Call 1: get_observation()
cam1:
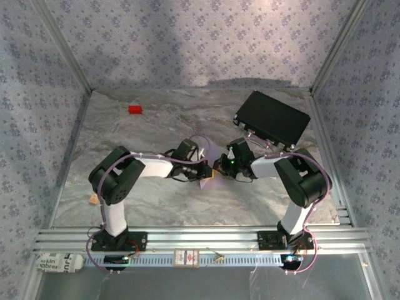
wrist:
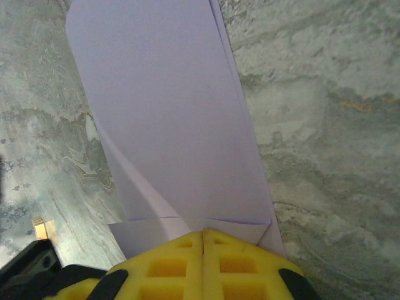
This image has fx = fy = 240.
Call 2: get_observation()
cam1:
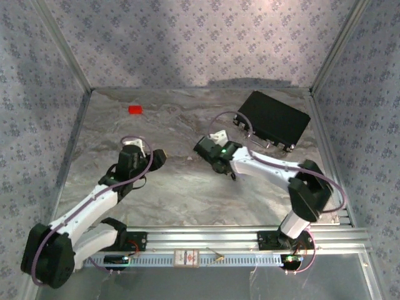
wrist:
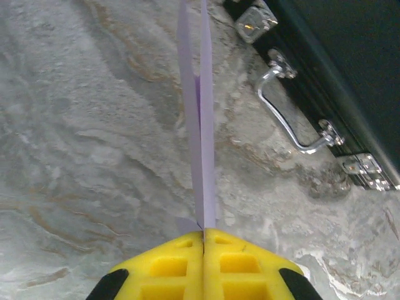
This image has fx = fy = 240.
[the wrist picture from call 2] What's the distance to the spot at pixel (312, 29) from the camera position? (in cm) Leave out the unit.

22.5

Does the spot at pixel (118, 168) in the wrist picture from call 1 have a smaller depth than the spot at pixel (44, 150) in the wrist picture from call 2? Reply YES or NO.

YES

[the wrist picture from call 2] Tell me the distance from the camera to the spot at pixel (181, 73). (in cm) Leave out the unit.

23.2

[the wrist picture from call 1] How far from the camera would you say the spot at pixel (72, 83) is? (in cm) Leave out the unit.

16.7

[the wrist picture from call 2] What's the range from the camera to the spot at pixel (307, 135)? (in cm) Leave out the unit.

29.3

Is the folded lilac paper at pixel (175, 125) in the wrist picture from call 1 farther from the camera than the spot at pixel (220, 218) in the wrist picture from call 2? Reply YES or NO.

NO

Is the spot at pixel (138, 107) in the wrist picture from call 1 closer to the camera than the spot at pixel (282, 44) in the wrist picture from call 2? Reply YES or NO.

YES

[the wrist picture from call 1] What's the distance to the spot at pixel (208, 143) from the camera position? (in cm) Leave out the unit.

8.2

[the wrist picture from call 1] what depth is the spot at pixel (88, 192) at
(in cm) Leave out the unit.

19.7

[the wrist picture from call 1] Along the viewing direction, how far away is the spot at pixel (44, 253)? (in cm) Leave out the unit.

13.7

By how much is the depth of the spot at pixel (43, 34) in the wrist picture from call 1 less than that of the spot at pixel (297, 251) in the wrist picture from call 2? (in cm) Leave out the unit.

7.6

